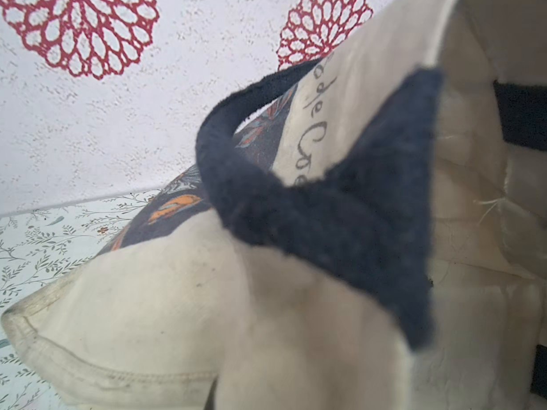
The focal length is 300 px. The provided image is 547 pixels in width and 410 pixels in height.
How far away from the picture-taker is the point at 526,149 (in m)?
0.17

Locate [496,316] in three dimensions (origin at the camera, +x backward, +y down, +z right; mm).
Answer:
(-269, 91, 190)

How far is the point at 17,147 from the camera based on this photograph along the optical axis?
1.499ft

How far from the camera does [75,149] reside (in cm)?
48.4

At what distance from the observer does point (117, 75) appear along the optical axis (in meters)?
0.45

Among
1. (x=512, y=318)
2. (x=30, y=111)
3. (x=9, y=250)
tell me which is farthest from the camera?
(x=30, y=111)

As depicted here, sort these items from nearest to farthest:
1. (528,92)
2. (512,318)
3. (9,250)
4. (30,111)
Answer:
1. (528,92)
2. (512,318)
3. (9,250)
4. (30,111)

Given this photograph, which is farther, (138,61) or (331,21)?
(331,21)

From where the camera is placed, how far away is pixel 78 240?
0.41m

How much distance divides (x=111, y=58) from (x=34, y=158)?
0.21 metres

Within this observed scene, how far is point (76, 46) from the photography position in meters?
0.42

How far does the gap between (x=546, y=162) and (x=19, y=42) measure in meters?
0.57

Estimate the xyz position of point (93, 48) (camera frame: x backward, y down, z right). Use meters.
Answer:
(-0.422, -0.211, -0.261)

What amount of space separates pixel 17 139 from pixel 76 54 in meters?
0.17

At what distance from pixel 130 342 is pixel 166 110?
440mm

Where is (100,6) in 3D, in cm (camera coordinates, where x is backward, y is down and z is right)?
(-40.1, -25.2, -23.6)

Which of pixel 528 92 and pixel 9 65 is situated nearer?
pixel 528 92

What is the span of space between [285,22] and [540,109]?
0.40 meters

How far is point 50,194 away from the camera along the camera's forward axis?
0.51 meters

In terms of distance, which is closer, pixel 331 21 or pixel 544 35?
pixel 544 35

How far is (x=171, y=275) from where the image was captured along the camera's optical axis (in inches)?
4.71

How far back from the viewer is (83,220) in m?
0.45

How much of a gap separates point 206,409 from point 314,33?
20.52 inches
